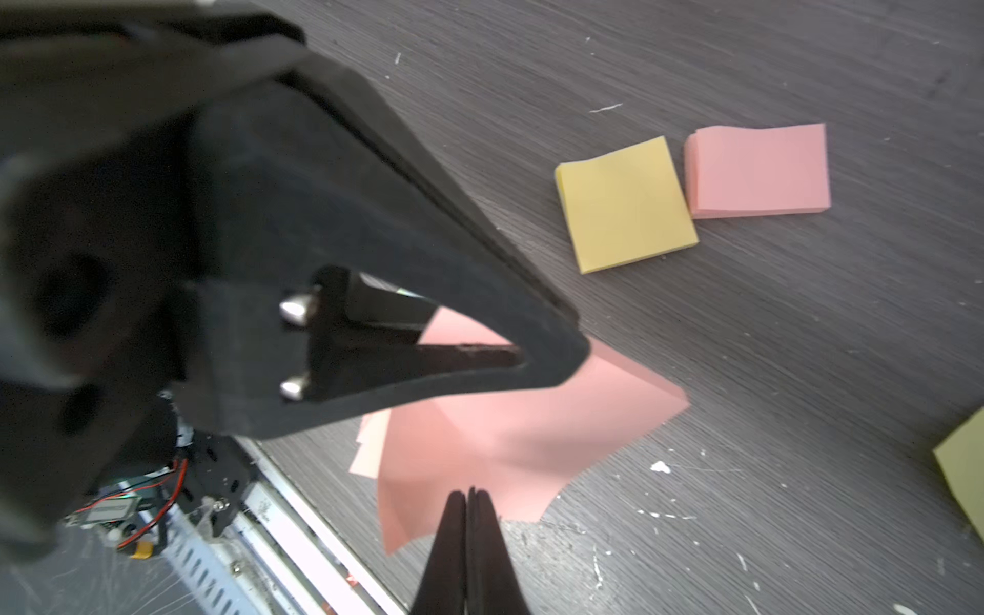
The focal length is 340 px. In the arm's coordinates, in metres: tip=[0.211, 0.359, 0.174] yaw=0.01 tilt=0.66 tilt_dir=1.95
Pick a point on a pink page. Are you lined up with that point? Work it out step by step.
Pink page: at (510, 443)
Spot straight below the gripper: (495, 479)
Offset right in the picture ~ 0.006 m
Offset up in the picture ~ 0.013 m
Picture right, in the arm's axes = (cos(yaw), sin(yaw)) = (cos(0.01), sin(0.01)) = (1.000, 0.010)
Picture up, in the arm's axes = (-sin(yaw), cos(yaw)) = (-0.010, 1.000)
Move = offset right * picture right + offset up * picture up = 0.006 * (1.000, 0.010) + 0.013 * (-0.010, 1.000) = (0.006, 0.013) m
Goal = tip + move = (0.211, 0.359) + (0.006, 0.013) = (0.217, 0.372) m
Distance to move = sqrt(0.006**2 + 0.013**2) = 0.014 m
Lined up (within 0.02 m)? 0.014 < 0.02, so yes
